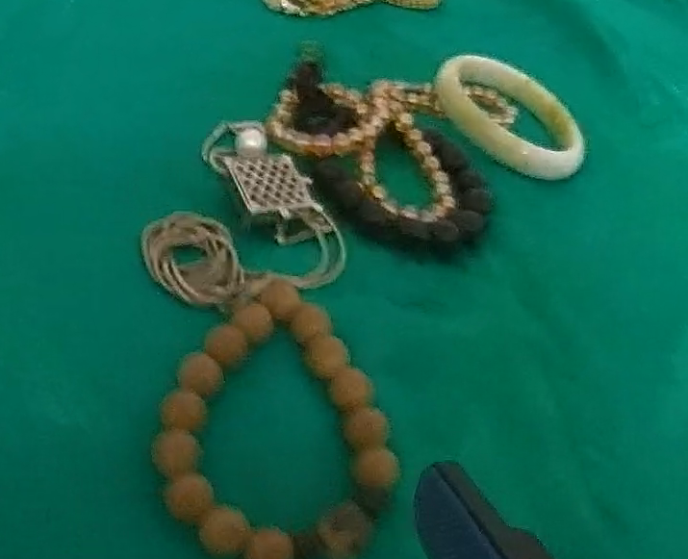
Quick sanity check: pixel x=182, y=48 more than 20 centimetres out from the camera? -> Yes.
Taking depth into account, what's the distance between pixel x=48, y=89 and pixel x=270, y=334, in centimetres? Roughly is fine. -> 14 centimetres.
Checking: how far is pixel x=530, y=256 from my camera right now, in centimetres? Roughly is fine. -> 21 centimetres.
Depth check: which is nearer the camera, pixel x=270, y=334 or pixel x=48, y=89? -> Pixel x=270, y=334.
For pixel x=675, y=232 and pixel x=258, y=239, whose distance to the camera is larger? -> Pixel x=675, y=232.
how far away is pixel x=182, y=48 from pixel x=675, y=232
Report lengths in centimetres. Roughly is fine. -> 24 centimetres.
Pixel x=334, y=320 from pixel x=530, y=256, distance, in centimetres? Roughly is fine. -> 8 centimetres.
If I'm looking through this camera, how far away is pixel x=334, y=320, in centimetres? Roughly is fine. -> 17 centimetres.
